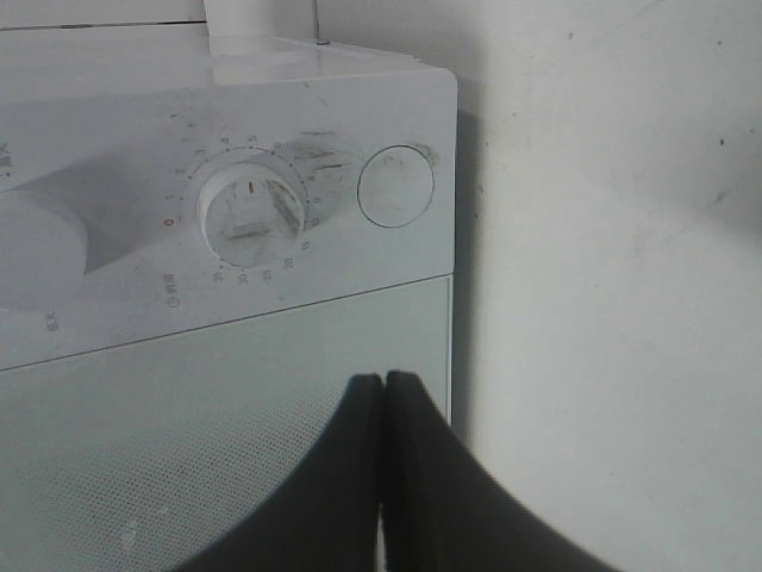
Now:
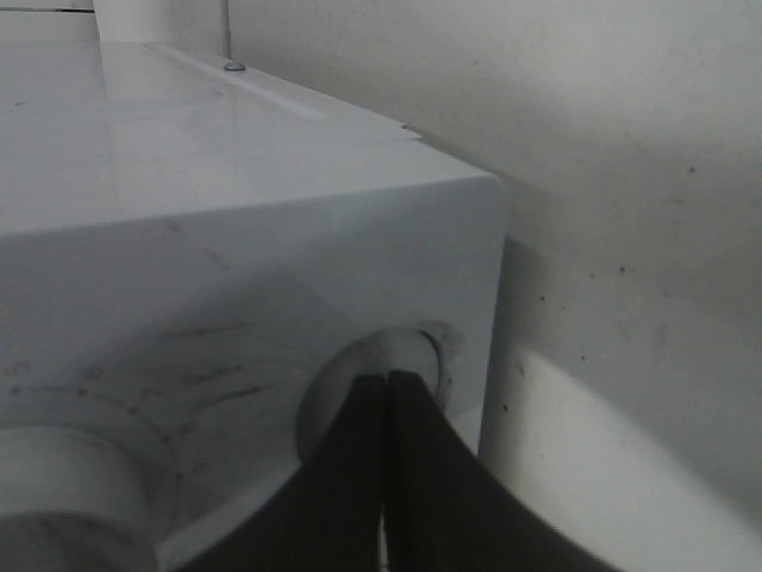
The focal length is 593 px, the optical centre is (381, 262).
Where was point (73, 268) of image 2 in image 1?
[272, 99]
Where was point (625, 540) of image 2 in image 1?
[524, 259]
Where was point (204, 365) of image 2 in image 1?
[318, 149]
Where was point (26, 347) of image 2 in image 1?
[255, 130]
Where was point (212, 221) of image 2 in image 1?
[321, 84]
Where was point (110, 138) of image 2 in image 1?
[271, 66]
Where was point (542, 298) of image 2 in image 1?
[487, 144]
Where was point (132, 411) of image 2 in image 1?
[290, 165]
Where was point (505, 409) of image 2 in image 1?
[475, 216]
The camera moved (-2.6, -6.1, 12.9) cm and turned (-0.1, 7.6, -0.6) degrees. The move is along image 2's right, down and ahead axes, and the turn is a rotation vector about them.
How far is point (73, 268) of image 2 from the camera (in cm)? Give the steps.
In image 1: (272, 99)
Lens distortion: small
With the camera's turn undone = (272, 99) rotated by (0.1, -7.6, 0.6) degrees = (190, 91)
Parallax in y = 91 - 268 = -177 px
Pixels from centre = 91 - 262 = -171 px
Depth = (focal length × move down - pixels from centre × move ahead) / parallax = (593 × (-6.1) - (-171) × 12.9) / (-177) = (-3617.3 - (-2205.9)) / (-177) = -1411.4 / (-177) = 8.0 cm
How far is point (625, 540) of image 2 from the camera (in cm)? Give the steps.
In image 1: (524, 259)
Lens distortion: small
With the camera's turn undone = (524, 259) rotated by (0.1, -7.6, 0.6) degrees = (443, 259)
Parallax in y = 259 - 540 = -281 px
Pixels from centre = 259 - 262 = -3 px
Depth = (focal length × move down - pixels from centre × move ahead) / parallax = (593 × (-6.1) - (-3) × 12.9) / (-281) = (-3617.3 - (-38.7)) / (-281) = -3578.6 / (-281) = 12.7 cm
